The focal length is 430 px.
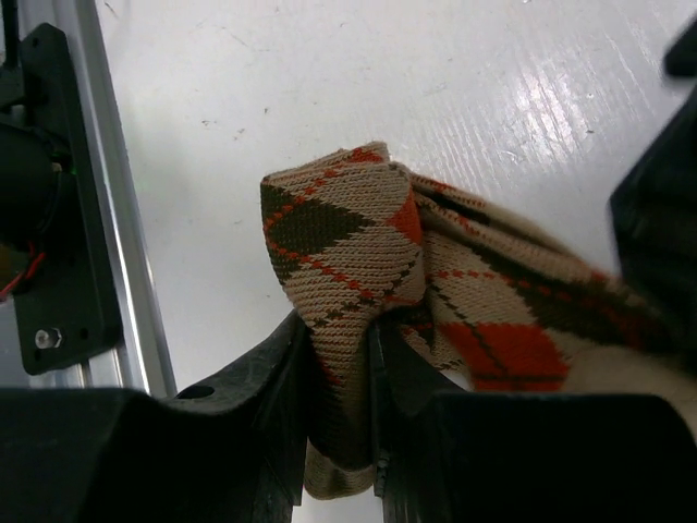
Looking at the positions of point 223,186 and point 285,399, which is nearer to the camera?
point 285,399

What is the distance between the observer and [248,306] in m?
0.191

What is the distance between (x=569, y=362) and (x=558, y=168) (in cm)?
6.3

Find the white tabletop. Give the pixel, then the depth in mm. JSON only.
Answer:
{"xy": [490, 87], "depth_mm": 154}

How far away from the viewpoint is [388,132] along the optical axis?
0.556ft

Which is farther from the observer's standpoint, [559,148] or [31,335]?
[31,335]

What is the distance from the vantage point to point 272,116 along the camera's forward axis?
0.633ft

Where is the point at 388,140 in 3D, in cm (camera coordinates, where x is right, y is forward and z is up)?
(1.2, 16.9, 4.7)

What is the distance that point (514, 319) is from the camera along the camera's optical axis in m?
0.131

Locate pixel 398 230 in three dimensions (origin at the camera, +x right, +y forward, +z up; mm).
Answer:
(11, 117, 8)

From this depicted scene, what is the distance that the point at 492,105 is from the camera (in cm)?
15.3

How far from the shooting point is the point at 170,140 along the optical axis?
0.218 m

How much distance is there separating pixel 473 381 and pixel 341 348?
0.184 ft

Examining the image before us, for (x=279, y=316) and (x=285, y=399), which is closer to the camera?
(x=285, y=399)

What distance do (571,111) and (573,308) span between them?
66mm

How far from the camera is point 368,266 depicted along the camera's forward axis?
0.370 ft

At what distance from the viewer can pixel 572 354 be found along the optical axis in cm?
12.8

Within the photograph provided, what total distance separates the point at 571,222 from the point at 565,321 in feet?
0.112
